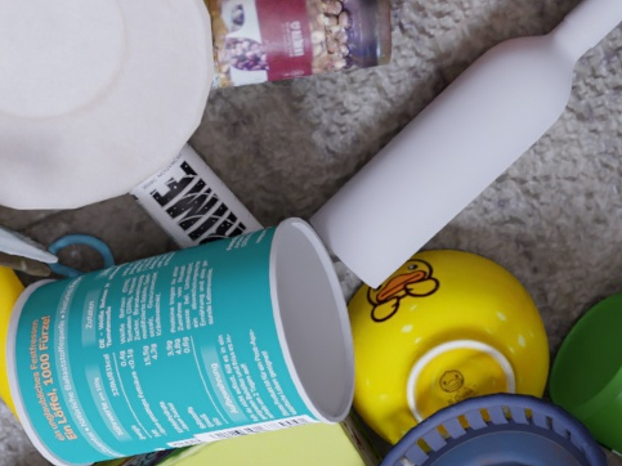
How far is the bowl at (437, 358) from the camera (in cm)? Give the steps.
Opposite edges: (353, 348), (549, 348)
Physical size ≈ 10.7 cm
Size in pixels = 549 - 353 = 196 px
Focal length ≈ 1180 px
Distance from the camera = focal length * physical size / size in pixels = 1180 * 10.7 / 196 = 64.4 cm
